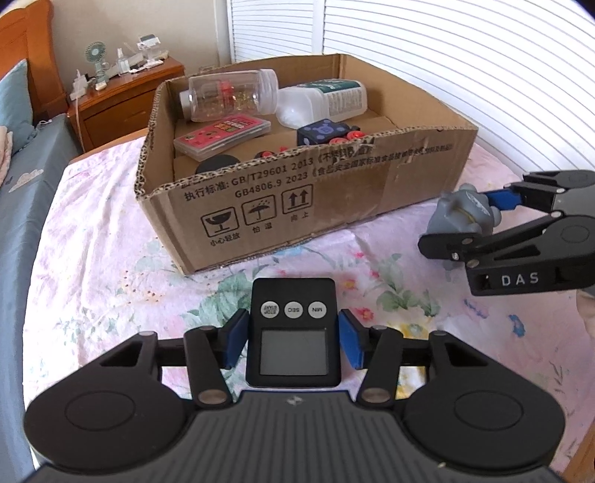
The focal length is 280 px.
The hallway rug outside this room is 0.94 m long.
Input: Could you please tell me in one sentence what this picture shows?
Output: A gripper's jaws are around a small black device with a screen and three buttons, in front of an open cardboard box of assorted items on a floral cloth.
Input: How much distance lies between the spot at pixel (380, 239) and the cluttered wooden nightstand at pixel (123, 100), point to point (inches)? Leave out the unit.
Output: 40.8
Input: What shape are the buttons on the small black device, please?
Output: Round
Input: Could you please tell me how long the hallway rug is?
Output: The hallway rug is 0.94 m long.
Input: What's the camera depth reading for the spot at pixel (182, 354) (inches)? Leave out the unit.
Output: 3.6
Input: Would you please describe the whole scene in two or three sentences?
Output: In a bedroom, an open cardboard box holding bottles and other small items sits on a surface covered with a pale floral cloth. Two black grippers with blue-tipped fingers are in view, one around a small black device and the other, at the right, holding a small grey object. Behind them are a bed, a wooden nightstand with a small fan on it, and white slatted doors.
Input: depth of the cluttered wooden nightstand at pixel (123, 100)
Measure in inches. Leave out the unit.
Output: 29.9
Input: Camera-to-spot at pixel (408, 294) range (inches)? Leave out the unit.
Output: 6.9
